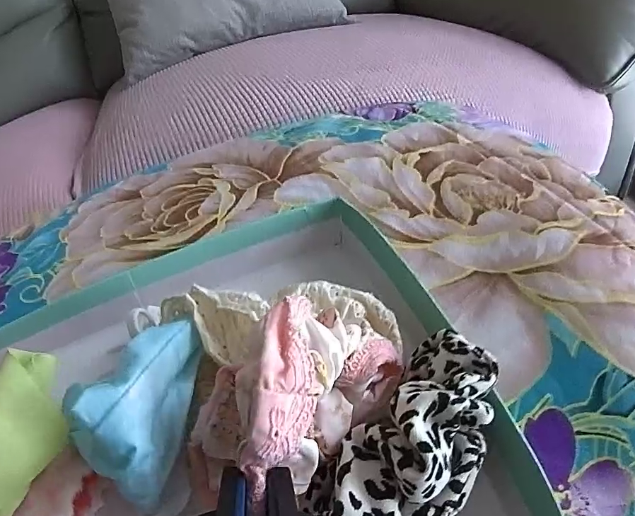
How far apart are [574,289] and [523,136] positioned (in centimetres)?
20.4

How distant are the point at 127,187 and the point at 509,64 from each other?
53.8 cm

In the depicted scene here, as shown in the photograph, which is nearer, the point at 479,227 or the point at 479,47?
the point at 479,227

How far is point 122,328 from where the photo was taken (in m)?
0.217

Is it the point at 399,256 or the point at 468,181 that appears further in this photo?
the point at 468,181

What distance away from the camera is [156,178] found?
0.355 metres

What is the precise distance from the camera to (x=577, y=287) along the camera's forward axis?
0.201 m

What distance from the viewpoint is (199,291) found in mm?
175

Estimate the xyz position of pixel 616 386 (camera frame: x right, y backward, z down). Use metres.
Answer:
(0.140, -0.160, 0.047)

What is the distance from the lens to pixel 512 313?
20.2cm

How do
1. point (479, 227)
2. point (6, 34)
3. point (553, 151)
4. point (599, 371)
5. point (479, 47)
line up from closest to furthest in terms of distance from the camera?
point (599, 371), point (479, 227), point (553, 151), point (479, 47), point (6, 34)

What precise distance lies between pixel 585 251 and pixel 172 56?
0.669m

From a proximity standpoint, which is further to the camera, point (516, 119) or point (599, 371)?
point (516, 119)

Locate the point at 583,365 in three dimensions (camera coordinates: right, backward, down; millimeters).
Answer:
(126, -172, 41)

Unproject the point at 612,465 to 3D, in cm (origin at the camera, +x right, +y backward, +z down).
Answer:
(13.1, -13.9, 7.5)

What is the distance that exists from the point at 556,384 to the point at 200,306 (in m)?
0.160

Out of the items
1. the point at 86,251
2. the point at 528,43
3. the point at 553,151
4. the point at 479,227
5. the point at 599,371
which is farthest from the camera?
the point at 528,43

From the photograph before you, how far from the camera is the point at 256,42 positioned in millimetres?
655

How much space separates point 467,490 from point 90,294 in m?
0.201

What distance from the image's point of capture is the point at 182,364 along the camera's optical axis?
14.5 cm

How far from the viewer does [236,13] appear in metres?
0.660

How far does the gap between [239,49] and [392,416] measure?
663mm

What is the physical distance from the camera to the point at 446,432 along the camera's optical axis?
127 mm
